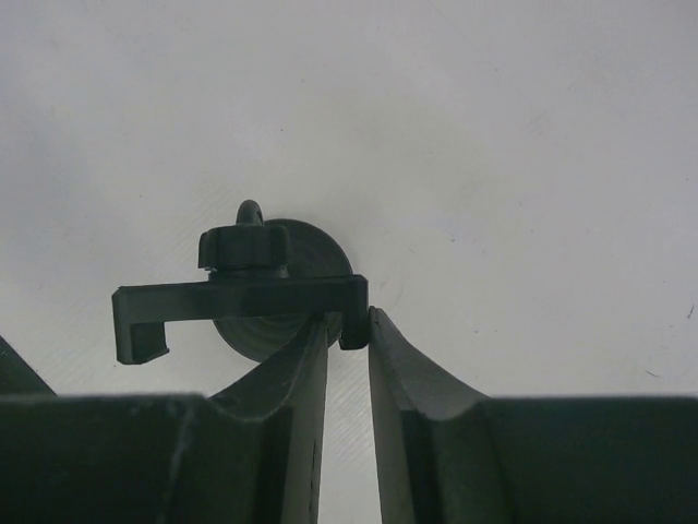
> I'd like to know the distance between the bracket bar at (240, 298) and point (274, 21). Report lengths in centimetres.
32.1
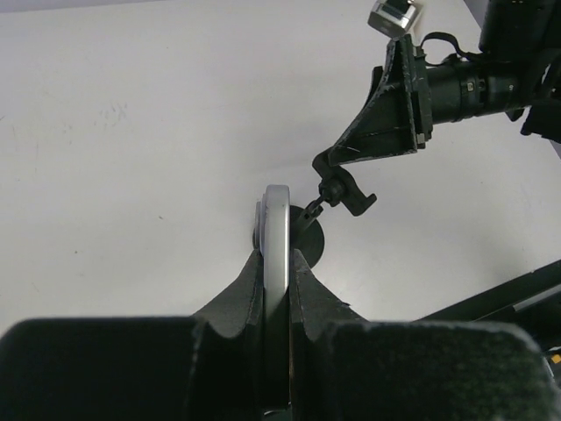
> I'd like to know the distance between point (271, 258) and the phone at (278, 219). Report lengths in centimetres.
1.2
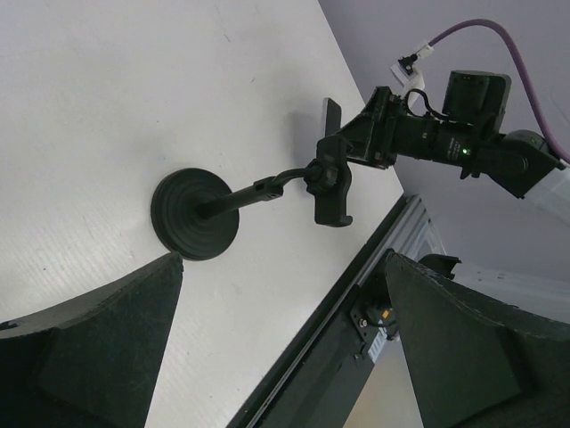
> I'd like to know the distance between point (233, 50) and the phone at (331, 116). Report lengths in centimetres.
18.0
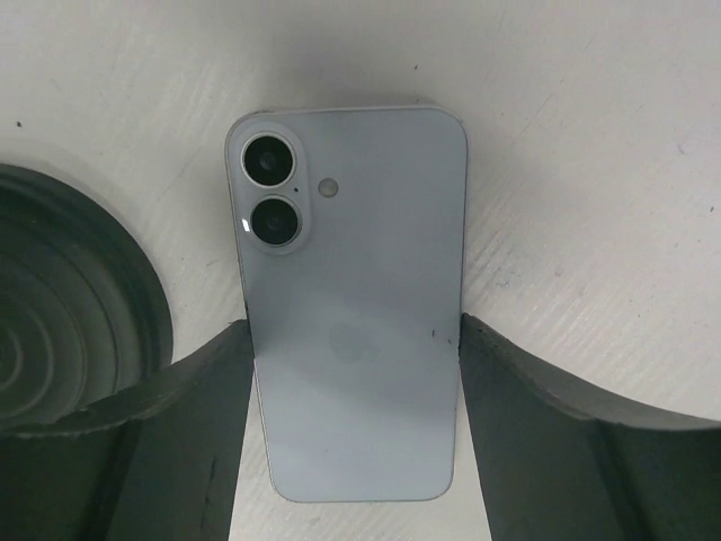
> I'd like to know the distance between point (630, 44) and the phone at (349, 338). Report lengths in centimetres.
12.8
